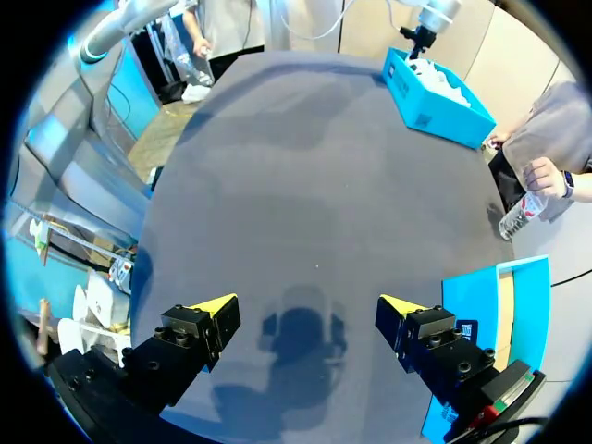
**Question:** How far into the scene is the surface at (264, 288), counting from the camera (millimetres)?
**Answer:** Around 299 millimetres.

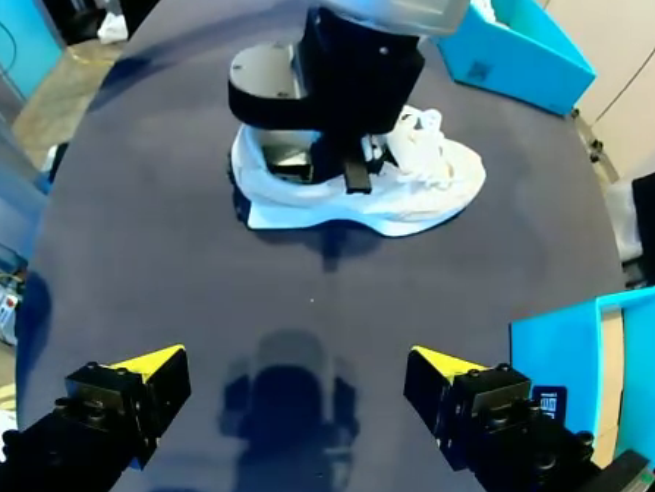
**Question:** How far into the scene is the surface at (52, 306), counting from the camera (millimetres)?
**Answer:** Around 269 millimetres.

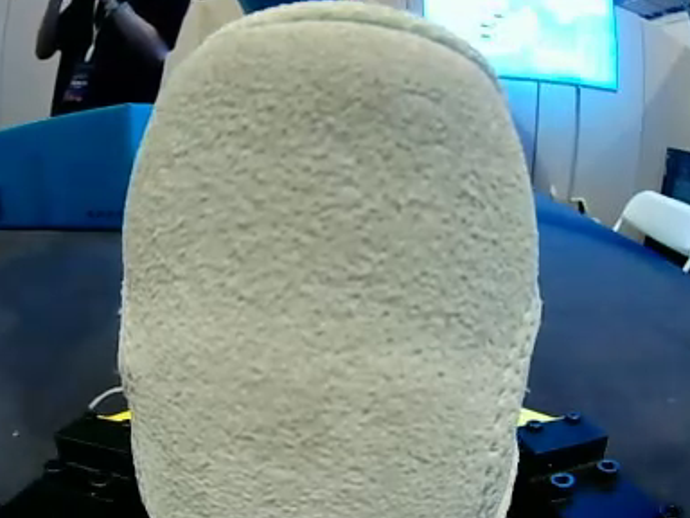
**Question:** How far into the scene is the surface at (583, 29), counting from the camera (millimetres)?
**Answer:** Around 1287 millimetres.

